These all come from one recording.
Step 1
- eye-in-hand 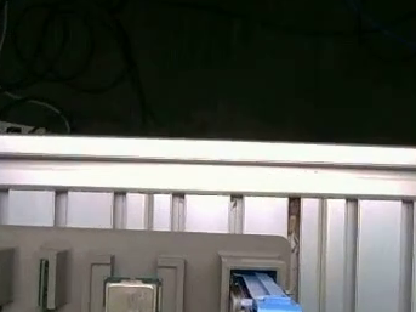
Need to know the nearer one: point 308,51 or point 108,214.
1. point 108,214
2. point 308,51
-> 1
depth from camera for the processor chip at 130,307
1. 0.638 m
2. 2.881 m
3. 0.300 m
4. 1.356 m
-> 3
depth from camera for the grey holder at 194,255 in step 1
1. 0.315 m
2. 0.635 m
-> 1
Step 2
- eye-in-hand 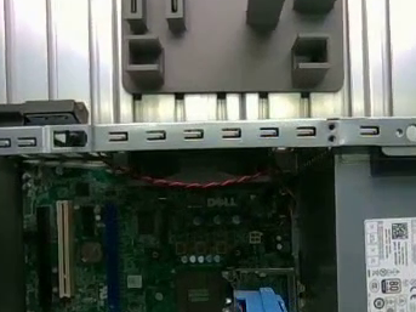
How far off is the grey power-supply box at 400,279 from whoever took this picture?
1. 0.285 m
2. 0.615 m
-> 1
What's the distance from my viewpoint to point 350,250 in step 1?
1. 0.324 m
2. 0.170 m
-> 1
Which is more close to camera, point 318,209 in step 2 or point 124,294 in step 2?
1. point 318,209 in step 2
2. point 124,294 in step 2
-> 1
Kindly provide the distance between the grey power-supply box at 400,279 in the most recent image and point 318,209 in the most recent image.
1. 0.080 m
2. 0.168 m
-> 1
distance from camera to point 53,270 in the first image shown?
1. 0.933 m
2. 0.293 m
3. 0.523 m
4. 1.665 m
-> 2
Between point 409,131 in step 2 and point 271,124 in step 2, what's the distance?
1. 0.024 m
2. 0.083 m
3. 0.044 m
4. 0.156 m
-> 2
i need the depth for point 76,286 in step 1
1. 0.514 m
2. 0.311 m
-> 2
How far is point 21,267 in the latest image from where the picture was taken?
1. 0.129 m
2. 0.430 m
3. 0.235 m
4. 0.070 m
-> 2
